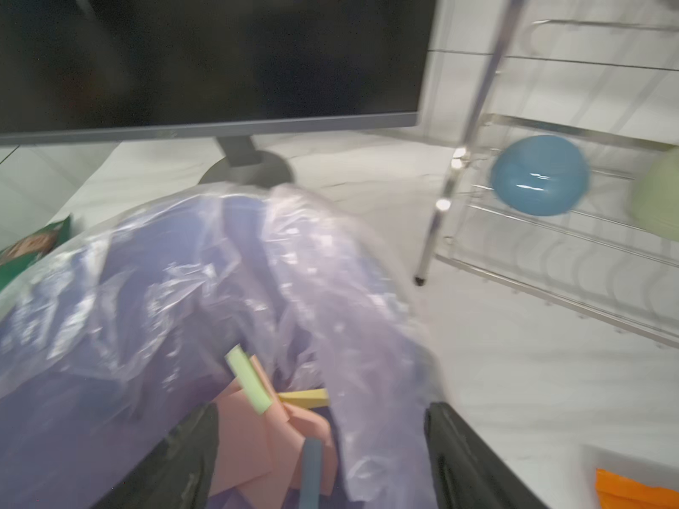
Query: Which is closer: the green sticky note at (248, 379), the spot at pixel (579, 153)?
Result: the green sticky note at (248, 379)
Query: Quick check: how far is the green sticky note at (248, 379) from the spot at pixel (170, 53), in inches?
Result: 12.6 in
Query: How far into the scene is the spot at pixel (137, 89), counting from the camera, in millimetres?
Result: 308 mm
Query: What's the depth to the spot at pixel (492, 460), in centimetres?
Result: 7.2 cm
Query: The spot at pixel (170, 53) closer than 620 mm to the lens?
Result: yes
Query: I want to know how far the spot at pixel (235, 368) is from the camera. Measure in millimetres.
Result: 308 mm
